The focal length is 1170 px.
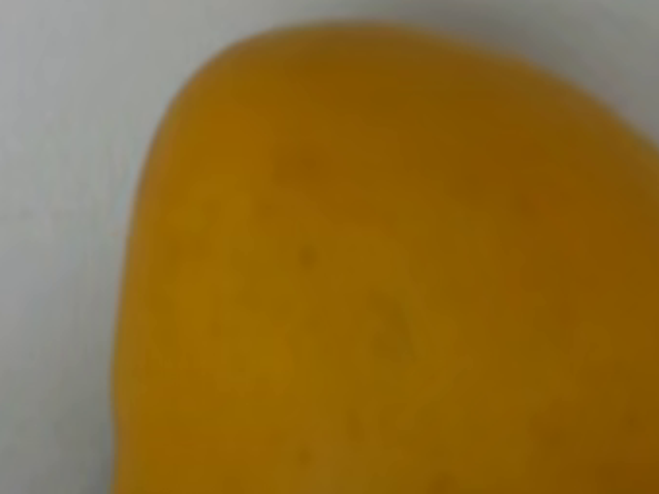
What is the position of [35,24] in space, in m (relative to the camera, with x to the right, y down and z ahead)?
(-0.026, -0.020, 0.109)

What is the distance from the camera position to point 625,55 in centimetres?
10.6

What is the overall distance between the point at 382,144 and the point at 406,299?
0.011 m

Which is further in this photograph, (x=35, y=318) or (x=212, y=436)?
(x=35, y=318)

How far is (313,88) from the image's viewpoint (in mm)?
85

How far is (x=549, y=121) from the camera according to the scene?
0.085 m

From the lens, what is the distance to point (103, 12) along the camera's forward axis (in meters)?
0.108

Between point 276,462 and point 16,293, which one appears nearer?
point 276,462

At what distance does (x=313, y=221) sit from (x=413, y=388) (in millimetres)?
13

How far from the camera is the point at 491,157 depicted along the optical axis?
8.1 cm

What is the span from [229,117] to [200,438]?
0.023m

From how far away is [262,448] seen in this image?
7.8 centimetres

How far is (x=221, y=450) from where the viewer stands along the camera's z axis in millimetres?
80

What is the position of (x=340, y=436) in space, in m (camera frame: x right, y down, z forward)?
(0.001, 0.012, 0.076)

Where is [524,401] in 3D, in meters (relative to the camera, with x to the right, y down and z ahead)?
(0.013, 0.010, 0.075)

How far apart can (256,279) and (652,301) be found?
2.7 cm

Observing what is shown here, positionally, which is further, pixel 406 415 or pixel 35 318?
pixel 35 318

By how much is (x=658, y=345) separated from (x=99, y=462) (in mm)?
62

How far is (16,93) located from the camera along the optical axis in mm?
110

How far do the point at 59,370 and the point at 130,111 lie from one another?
0.027 m

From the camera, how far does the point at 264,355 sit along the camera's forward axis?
0.079m
